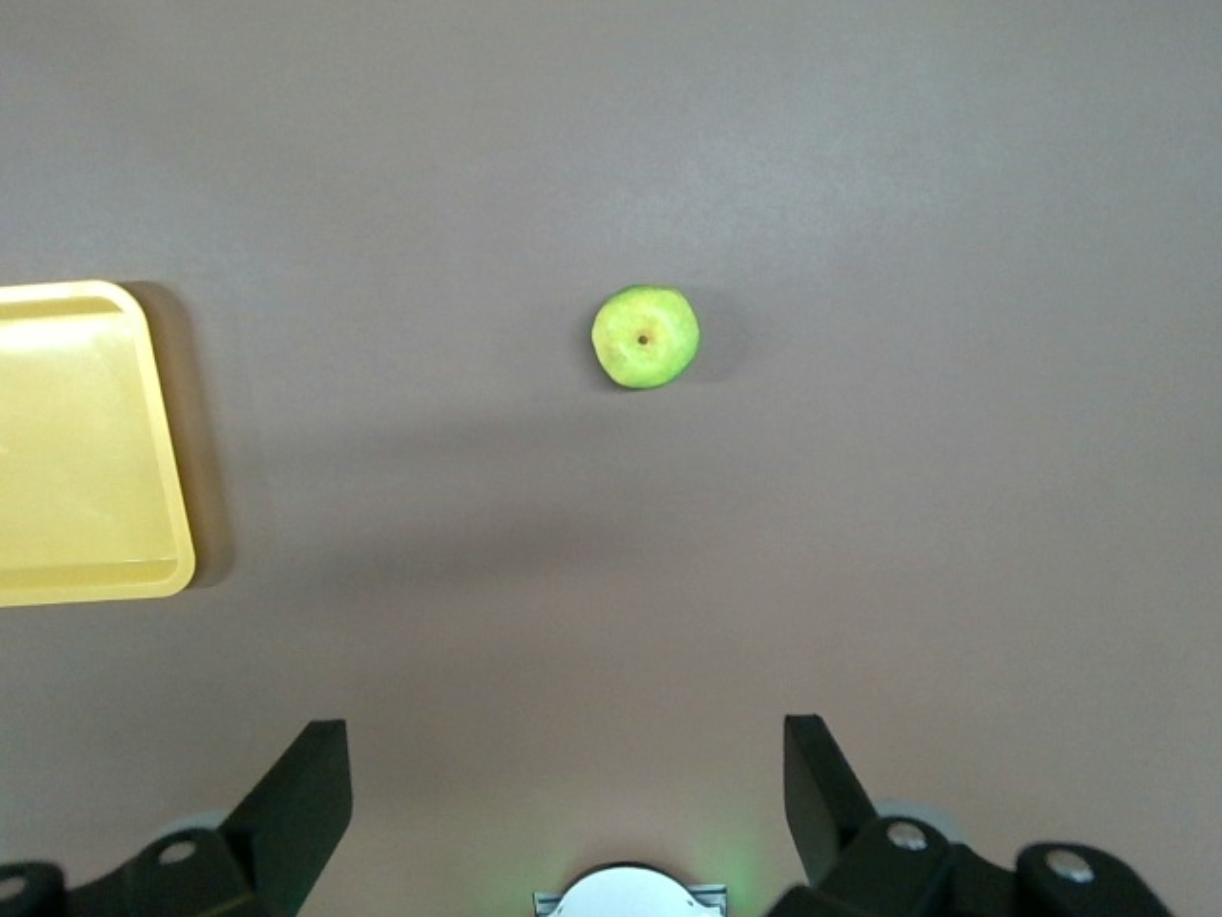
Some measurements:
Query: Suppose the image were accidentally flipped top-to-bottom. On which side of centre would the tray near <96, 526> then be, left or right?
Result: left
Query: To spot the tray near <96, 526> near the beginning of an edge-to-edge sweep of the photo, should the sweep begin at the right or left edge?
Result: left
